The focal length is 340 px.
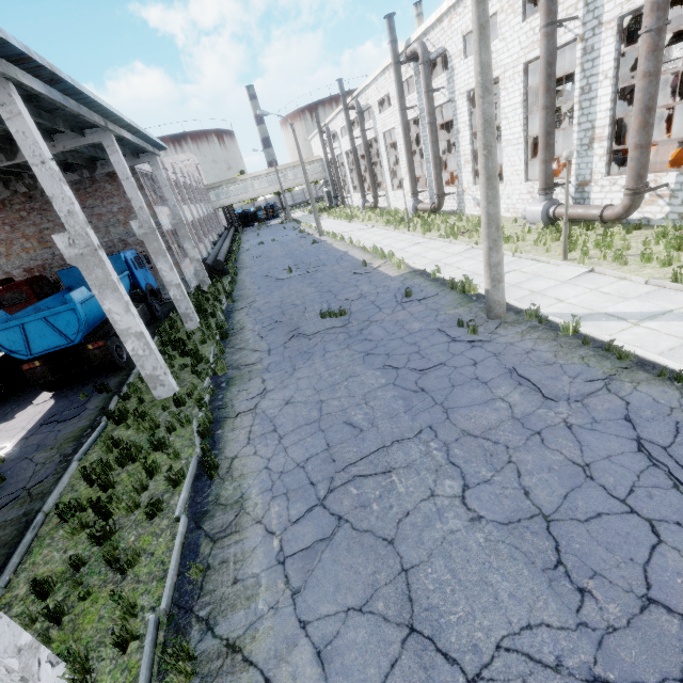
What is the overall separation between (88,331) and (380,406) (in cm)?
1148

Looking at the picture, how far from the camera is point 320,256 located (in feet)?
75.1

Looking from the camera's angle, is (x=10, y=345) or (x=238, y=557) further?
(x=10, y=345)

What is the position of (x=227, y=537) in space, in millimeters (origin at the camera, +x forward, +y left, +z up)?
(5316, 1769, -3049)

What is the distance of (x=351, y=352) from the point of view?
31.9 feet

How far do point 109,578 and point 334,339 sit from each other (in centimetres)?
744

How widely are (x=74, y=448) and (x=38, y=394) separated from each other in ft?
20.3

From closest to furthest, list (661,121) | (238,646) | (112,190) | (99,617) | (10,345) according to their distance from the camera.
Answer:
(238,646) → (99,617) → (10,345) → (112,190) → (661,121)

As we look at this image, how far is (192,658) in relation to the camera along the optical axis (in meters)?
3.94

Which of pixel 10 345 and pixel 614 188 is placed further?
pixel 614 188

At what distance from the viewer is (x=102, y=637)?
14.6 ft

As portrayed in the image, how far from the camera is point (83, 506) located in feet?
21.5

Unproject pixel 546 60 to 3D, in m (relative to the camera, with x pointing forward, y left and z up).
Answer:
(13.42, -8.07, 11.05)

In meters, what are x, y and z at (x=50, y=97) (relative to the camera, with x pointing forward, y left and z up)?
(8.06, 6.87, 5.76)

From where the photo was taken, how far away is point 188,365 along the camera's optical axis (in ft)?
38.2

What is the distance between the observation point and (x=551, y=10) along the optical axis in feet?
41.8

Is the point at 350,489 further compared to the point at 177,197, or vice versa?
the point at 177,197

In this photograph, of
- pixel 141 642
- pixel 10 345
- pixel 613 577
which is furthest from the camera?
pixel 10 345

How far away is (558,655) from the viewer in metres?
3.26

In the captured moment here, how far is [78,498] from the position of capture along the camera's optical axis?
6.65m

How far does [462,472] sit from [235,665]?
3.77m

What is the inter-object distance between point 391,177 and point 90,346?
30.3 metres

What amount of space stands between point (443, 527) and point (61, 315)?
12704mm
